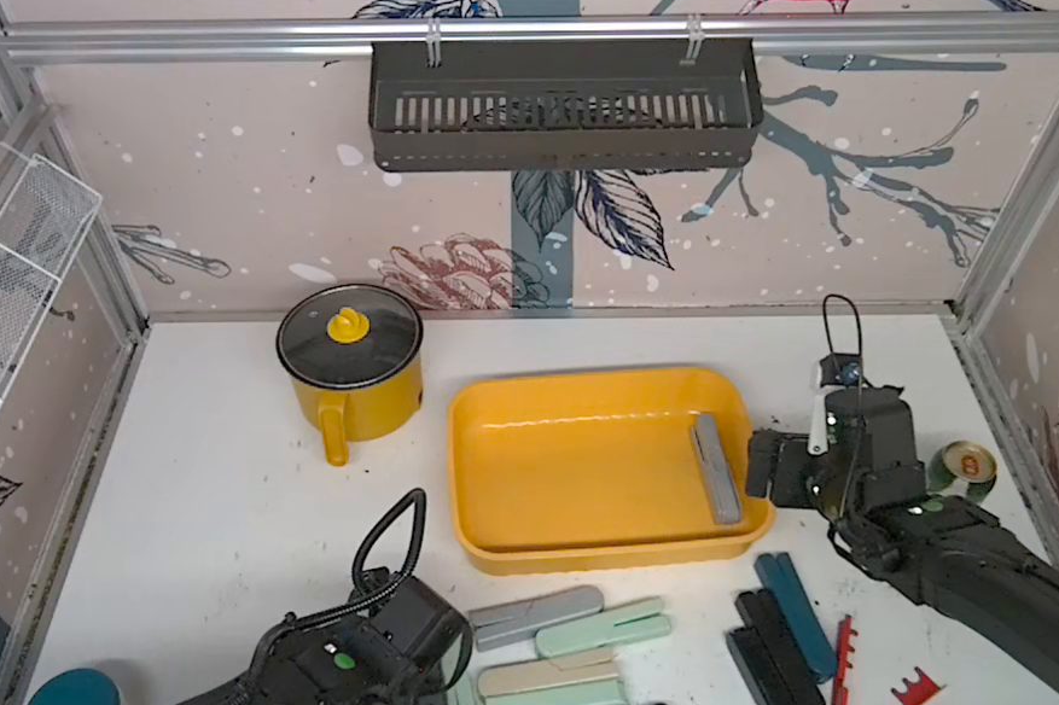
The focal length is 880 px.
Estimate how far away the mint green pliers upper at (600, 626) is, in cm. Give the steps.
Actual span ≈ 14.8 cm
Edge pixels: (532, 640), (669, 611)
Apparent span = √((669 - 532)² + (640 - 611)²) = 140 px
Distance = focal length × actual span / apparent span = 880 × 14.8 / 140 = 93.0 cm
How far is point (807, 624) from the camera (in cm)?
91.5
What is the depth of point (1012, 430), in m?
1.163
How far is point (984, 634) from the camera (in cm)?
58.4
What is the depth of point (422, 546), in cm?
71.2
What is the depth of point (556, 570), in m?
0.968
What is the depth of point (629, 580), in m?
0.974
